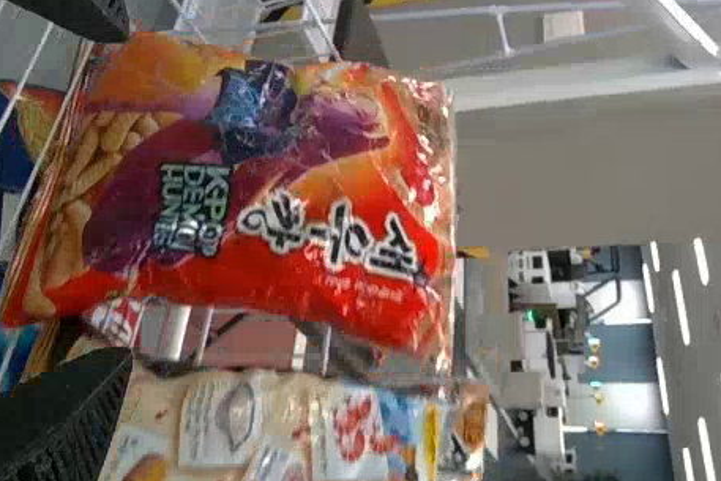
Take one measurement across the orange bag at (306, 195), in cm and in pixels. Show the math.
True size ≈ 19.5 cm
Endpoints: (45, 177), (453, 206)
Size in pixels = sqrt((453 - 45)^2 + (206 - 177)^2) = 409 px
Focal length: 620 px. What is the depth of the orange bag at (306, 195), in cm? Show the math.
Depth = focal length * true size / size in pixels = 620 * 19.5 / 409 = 29.6 cm
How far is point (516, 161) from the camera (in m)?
1.88
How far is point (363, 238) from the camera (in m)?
0.28
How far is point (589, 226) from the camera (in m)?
2.15
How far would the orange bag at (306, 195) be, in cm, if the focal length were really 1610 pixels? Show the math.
Depth = focal length * true size / size in pixels = 1610 * 19.5 / 409 = 76.8 cm
